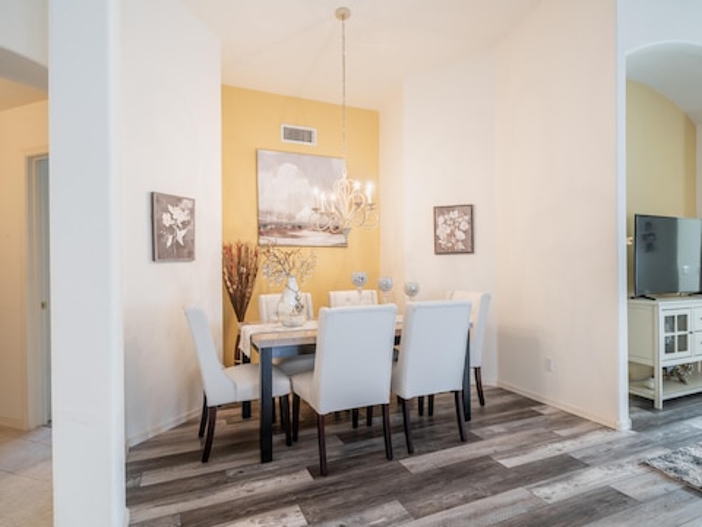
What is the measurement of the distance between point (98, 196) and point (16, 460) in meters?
2.25

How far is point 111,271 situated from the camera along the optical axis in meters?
1.79

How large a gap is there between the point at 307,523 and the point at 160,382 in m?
1.80

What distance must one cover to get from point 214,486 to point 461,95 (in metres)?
4.11

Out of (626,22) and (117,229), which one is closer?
(117,229)

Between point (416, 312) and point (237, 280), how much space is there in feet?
7.75

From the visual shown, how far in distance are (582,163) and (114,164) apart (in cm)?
320

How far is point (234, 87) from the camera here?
471 centimetres

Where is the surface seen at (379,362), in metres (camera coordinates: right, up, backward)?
(0.19, -0.62, -2.59)

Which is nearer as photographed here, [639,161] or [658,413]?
[658,413]

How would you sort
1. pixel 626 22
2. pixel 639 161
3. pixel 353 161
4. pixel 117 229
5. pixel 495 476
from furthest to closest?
1. pixel 353 161
2. pixel 639 161
3. pixel 626 22
4. pixel 495 476
5. pixel 117 229

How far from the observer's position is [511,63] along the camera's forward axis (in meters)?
3.93

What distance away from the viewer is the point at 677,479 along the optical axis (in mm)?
2219

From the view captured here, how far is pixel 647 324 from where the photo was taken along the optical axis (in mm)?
3387

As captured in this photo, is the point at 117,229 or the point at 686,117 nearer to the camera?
the point at 117,229

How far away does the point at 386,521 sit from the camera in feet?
6.48

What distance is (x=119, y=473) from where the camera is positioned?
6.29 ft

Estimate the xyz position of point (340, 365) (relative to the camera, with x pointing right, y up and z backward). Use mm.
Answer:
(-60, -613, -2481)

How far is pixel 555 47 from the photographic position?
3.41 m

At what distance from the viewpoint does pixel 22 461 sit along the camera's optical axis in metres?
2.83

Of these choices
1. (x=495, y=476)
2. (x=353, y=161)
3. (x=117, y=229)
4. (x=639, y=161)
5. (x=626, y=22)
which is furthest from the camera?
(x=353, y=161)

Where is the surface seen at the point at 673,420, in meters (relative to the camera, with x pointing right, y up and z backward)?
(2.52, -1.23, -3.08)

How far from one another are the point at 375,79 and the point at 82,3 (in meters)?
3.36
